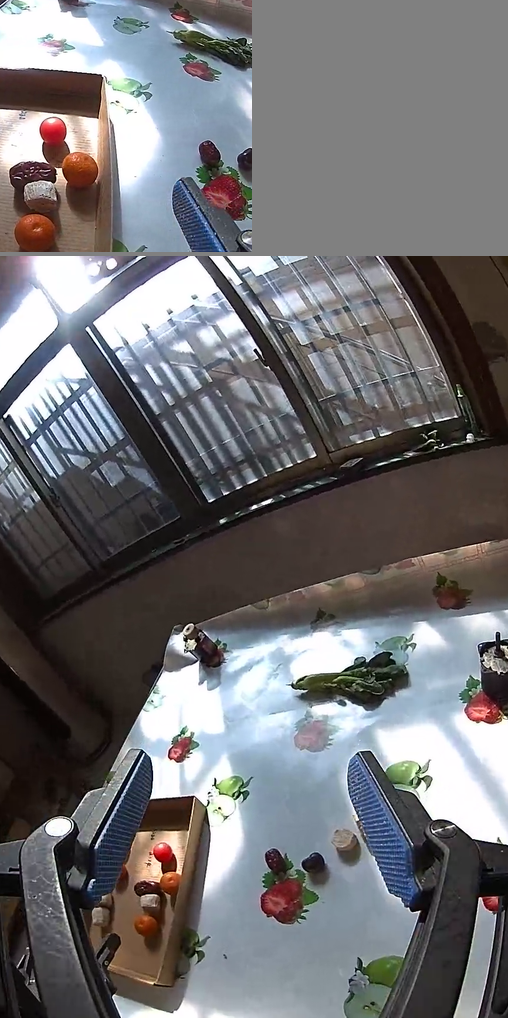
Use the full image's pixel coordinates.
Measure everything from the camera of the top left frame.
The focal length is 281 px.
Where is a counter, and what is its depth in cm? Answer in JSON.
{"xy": [177, 90], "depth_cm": 41.2}
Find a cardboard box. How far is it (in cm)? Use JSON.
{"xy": [106, 163], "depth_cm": 26.5}
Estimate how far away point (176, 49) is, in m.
0.52
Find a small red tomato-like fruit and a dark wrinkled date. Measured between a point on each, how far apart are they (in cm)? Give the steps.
Small red tomato-like fruit: at (52, 130), depth ≈ 29.7 cm
Dark wrinkled date: at (32, 173), depth ≈ 25.1 cm
Difference across the image ≈ 3.9 cm
Depth difference = 29.7 − 25.1 = 4.6 cm
Distance = √(difference across the image² + depth difference²) = √(3.9² + 4.6²) = 6.0 cm
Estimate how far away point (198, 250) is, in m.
0.08
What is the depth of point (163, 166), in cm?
30.0
